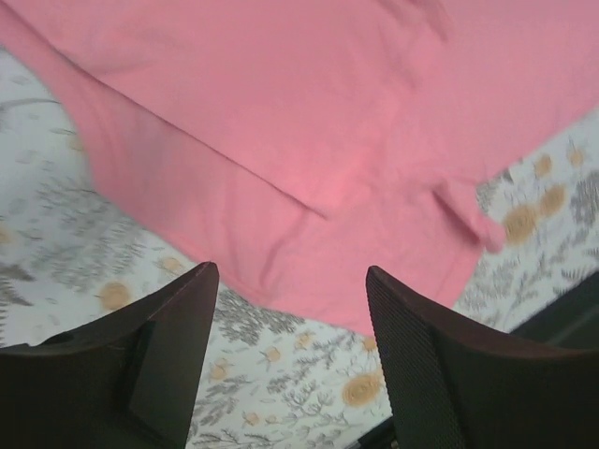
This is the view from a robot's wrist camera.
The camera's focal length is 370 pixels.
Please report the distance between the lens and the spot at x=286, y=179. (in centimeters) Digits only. 26.5
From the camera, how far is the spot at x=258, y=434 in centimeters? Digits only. 33.7
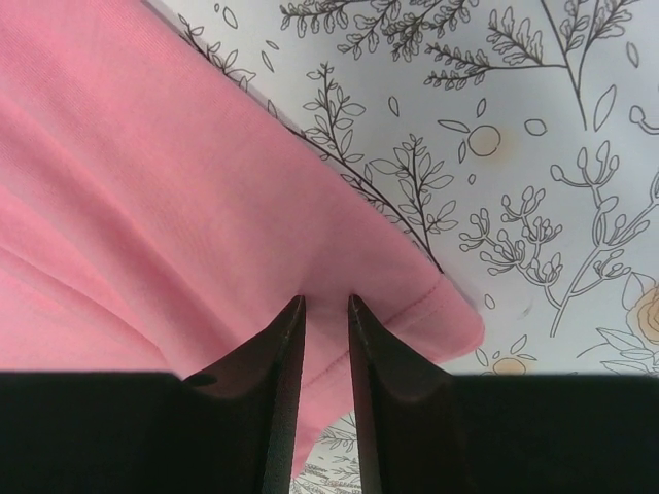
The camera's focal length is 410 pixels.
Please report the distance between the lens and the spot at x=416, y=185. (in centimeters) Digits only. 12.5
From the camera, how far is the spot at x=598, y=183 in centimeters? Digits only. 11.8
